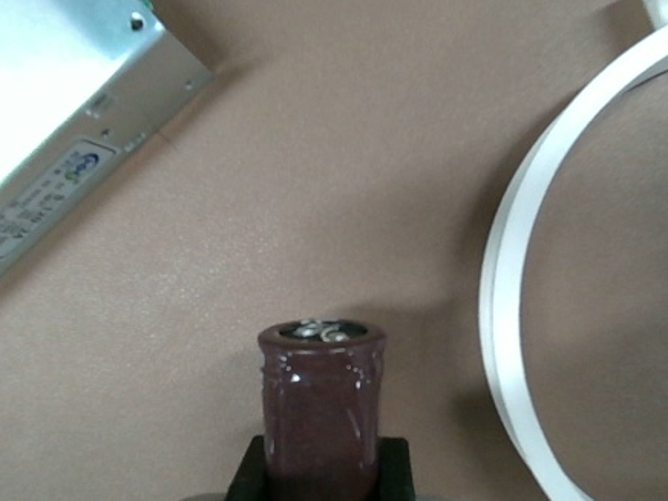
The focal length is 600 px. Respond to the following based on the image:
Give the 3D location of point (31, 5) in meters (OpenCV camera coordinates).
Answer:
(-0.073, -0.059, 0.149)

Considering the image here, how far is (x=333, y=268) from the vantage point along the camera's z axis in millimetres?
180

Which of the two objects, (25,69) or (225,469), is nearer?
(25,69)

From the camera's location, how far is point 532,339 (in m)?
0.174

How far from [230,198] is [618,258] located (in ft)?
0.386

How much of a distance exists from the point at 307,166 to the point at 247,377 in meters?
0.067

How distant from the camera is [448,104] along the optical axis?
177 mm

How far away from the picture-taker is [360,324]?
147mm

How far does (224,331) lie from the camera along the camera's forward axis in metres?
0.184

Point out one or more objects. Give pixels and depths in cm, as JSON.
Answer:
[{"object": "dark-brown cylindrical electrolytic capacitor", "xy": [317, 432], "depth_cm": 12.9}]

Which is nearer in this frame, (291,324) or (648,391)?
(291,324)

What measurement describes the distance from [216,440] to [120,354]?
40mm

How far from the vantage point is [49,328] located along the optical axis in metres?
0.189

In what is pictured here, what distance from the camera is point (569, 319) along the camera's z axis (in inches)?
6.80

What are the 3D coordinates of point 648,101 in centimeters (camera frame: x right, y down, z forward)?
(9.3, -4.4, 17.1)

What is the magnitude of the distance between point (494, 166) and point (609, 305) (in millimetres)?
54

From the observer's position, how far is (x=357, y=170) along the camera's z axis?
0.180 metres
